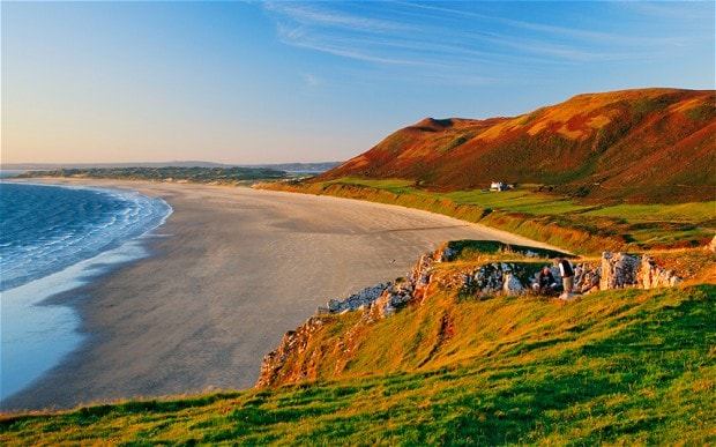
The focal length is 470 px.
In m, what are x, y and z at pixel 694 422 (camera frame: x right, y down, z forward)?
(7.33, 4.32, 10.13)

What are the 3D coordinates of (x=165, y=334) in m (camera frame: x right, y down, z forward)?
(-14.25, 8.22, 34.50)

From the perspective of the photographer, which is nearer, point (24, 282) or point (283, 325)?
point (283, 325)

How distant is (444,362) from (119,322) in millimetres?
30538

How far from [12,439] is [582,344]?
17581mm

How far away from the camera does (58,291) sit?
45656 millimetres

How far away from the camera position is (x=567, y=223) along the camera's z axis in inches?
2542

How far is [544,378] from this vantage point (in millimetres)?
12852

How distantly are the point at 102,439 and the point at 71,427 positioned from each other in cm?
198

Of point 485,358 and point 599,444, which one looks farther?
point 485,358

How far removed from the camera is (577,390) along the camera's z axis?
39.6 ft

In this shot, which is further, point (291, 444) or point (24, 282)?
point (24, 282)

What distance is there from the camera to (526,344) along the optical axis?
15.2 metres

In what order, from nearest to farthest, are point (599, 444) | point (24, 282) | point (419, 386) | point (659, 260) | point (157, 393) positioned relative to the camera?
point (599, 444), point (419, 386), point (659, 260), point (157, 393), point (24, 282)

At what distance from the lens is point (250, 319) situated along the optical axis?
37281 mm

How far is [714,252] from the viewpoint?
19.7 metres

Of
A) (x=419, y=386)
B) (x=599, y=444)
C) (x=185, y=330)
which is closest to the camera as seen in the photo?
(x=599, y=444)

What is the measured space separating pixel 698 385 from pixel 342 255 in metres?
50.6

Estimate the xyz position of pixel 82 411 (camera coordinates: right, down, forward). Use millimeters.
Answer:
(-9165, 6264, 15492)

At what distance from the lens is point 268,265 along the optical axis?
5638cm

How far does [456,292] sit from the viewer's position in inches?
821

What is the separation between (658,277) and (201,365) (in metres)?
25.1

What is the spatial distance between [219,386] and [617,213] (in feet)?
224
